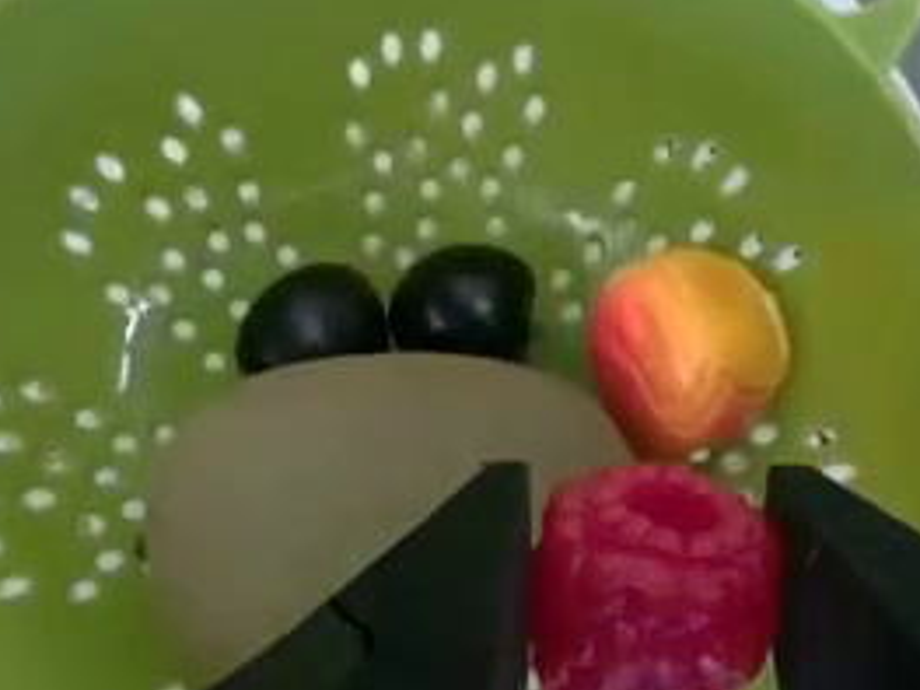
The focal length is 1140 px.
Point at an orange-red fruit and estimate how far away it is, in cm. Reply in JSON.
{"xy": [687, 327], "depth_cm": 17.6}
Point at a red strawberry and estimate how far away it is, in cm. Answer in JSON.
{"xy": [655, 586], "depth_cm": 9.5}
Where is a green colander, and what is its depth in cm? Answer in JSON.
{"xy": [383, 50], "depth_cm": 18.5}
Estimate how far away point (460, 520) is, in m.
0.091
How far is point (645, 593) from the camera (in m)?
0.094
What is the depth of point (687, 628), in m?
0.094
